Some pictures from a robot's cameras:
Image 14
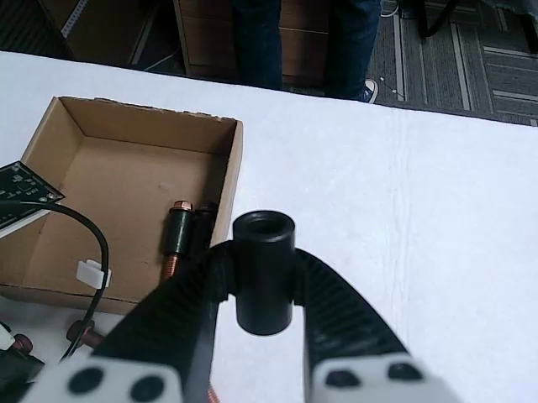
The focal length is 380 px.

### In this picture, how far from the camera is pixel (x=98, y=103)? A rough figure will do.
31 cm.

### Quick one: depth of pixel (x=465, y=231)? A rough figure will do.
32 cm.

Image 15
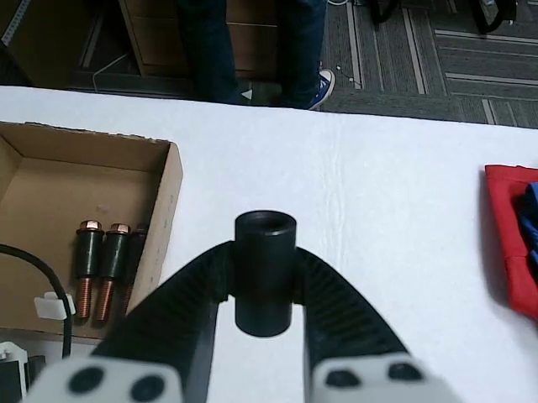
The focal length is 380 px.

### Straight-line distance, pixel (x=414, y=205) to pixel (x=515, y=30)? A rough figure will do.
153 cm.

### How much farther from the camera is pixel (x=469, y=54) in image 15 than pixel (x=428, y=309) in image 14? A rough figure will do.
109 cm.

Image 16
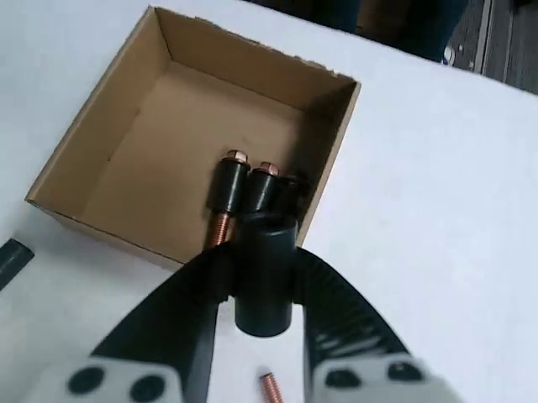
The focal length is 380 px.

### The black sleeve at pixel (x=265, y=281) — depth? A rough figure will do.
13 cm.

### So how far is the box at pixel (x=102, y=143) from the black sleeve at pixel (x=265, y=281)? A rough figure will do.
19 cm.

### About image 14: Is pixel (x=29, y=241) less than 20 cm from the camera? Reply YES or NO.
NO.

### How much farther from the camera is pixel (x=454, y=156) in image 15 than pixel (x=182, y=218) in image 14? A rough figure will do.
9 cm.

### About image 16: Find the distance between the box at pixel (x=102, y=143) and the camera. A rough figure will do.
26 cm.

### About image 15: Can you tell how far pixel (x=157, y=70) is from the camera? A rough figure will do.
124 cm.

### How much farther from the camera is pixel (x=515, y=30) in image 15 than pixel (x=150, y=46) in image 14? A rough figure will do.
20 cm.

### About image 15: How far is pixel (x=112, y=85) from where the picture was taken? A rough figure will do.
120 cm.

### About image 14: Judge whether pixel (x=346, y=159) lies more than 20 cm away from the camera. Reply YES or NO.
YES.

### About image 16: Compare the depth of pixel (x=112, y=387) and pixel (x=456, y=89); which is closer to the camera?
Pixel (x=112, y=387).

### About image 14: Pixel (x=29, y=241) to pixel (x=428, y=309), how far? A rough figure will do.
31 cm.

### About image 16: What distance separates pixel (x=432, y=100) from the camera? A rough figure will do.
31 cm.

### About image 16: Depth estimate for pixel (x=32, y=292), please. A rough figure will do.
24 cm.

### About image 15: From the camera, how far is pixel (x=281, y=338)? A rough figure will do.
29 cm.

